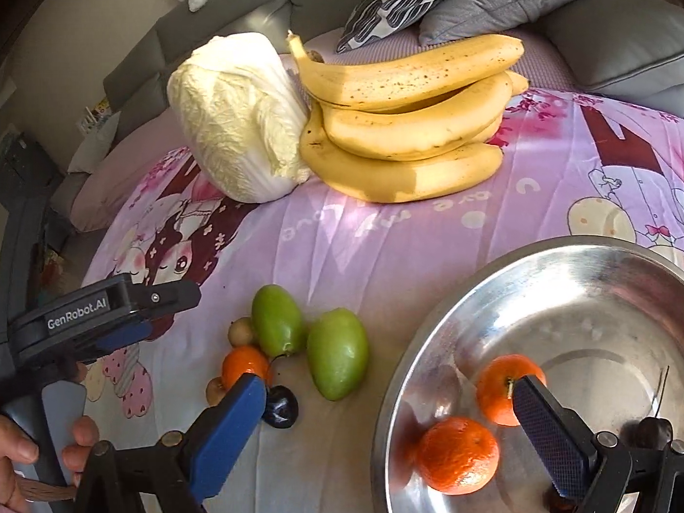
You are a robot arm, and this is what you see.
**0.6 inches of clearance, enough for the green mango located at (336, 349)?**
Nope.

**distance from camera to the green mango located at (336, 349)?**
6.2 inches.

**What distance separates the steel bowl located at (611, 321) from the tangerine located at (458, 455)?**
5.0 inches.

